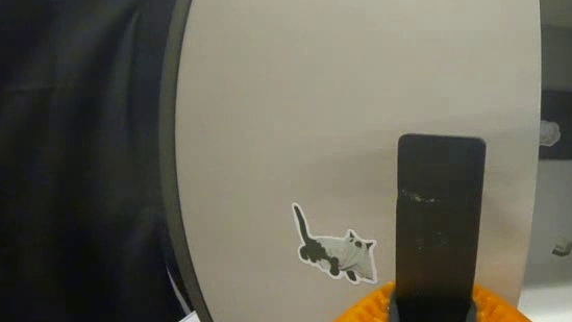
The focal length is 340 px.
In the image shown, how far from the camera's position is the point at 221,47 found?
0.178 metres

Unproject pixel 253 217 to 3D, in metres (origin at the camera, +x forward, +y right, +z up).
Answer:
(0.184, -0.020, -0.035)

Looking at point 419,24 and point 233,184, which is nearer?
point 419,24

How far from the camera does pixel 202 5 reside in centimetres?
18.2

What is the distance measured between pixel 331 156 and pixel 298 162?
0.018 m

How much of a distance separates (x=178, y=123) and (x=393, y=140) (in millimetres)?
128

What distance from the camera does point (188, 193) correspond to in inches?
7.93

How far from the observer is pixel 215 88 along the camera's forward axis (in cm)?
18.3

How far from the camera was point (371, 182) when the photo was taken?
15.1 centimetres

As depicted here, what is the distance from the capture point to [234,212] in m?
0.189

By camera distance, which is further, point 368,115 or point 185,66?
point 185,66

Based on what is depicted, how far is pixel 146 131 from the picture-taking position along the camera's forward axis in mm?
320

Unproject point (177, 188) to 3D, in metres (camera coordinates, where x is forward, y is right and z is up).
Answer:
(0.205, -0.071, -0.020)

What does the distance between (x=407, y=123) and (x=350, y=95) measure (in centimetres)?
3.1

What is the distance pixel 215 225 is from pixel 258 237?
3.0 cm

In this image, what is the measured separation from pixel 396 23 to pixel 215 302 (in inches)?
8.72

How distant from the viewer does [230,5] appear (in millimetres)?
174

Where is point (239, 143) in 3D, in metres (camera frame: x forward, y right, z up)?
(0.181, -0.026, 0.010)

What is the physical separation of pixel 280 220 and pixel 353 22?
0.119 meters

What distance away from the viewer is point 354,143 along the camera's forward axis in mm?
152
